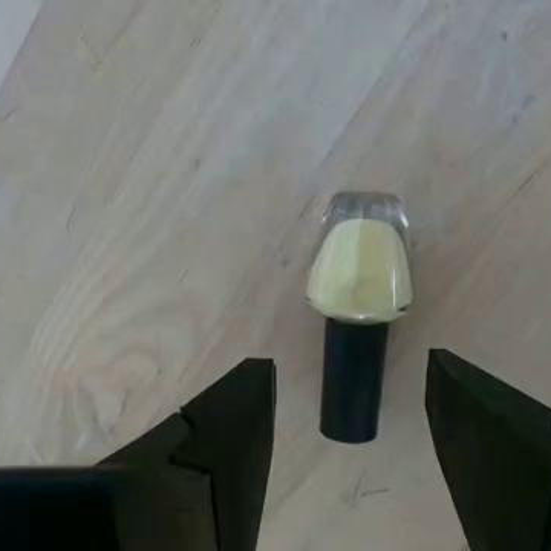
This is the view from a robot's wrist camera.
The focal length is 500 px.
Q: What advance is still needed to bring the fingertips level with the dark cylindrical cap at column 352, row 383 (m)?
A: 0.012
